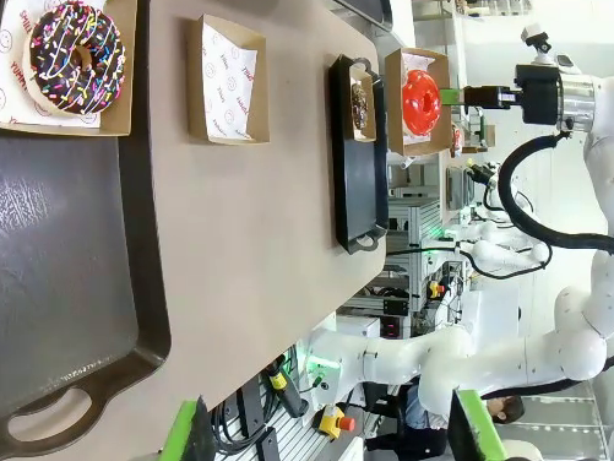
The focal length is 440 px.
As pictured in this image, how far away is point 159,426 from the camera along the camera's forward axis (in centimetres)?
42.0

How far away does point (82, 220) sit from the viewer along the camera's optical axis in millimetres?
344

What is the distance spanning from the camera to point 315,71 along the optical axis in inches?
29.73

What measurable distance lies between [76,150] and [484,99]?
495mm

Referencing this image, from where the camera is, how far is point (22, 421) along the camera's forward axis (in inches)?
10.80

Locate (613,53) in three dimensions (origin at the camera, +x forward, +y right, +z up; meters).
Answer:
(3.322, 2.920, 1.780)

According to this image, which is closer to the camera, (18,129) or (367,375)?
(18,129)

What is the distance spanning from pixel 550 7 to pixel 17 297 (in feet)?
15.407

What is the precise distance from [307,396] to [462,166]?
2.144 meters

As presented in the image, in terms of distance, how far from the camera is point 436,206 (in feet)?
8.460

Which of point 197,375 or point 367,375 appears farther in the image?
point 367,375

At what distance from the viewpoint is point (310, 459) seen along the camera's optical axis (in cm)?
109.2

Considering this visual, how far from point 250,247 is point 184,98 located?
0.215 meters

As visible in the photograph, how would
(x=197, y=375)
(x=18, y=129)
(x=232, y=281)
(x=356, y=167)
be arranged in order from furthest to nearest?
(x=356, y=167) → (x=232, y=281) → (x=197, y=375) → (x=18, y=129)

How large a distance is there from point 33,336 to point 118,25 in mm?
269

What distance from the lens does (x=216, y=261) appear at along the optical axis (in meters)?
0.517

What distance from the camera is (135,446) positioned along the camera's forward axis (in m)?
0.385

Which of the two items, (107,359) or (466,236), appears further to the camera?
(466,236)

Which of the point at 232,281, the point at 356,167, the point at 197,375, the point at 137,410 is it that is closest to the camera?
the point at 137,410

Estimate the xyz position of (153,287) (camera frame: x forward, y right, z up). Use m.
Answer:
(0.399, -0.145, -0.052)

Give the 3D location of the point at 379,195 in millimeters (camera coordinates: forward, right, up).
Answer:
(1062, 174, 85)

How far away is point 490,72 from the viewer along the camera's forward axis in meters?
3.896

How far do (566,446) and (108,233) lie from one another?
4.898 meters
